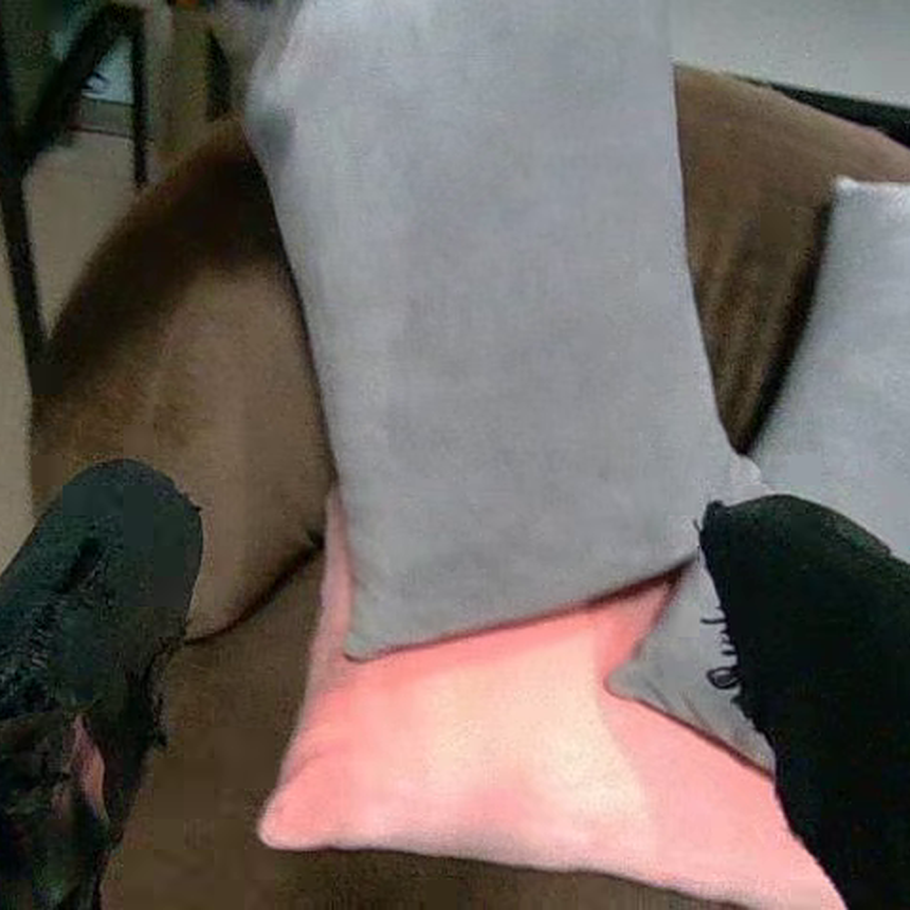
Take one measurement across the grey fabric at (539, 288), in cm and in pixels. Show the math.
Real size ≈ 23.3 cm
Edges: (311, 333), (685, 260)
Size in pixels = √((685 - 311)² + (333 - 260)²) = 381 px
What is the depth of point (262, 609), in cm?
57.8
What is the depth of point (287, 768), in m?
0.43
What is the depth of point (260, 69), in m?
0.40
